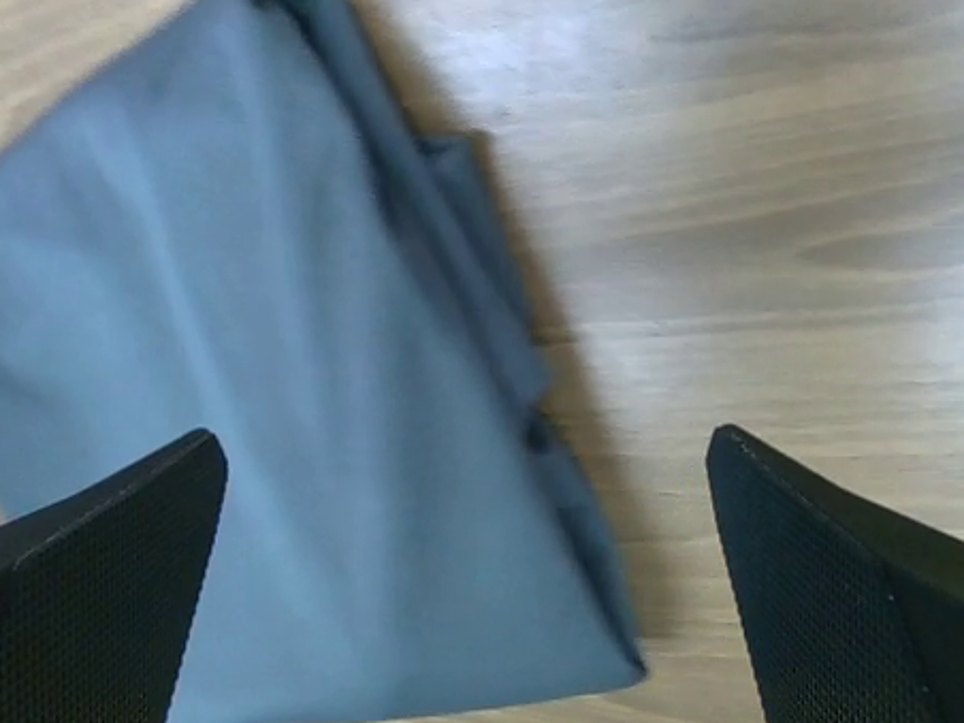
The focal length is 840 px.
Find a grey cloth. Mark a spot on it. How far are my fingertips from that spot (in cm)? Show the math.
Where the fingertips would meet: pixel (460, 444), depth ≈ 14.9 cm
Grey cloth: pixel (225, 244), depth ≈ 23.3 cm
Forward = object depth − fingertip depth = 23.3 − 14.9 = 8.4 cm
Right of the fingertips ≈ -6.9 cm
Down from the fingertips ≈ -4.4 cm
Straight-line distance = √(forward² + right² + down²) = √(8.4² + (-6.9)² + (-4.4)²) = 11.7 cm
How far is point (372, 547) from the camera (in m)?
0.235
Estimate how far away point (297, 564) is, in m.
0.247
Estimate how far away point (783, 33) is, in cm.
18.8
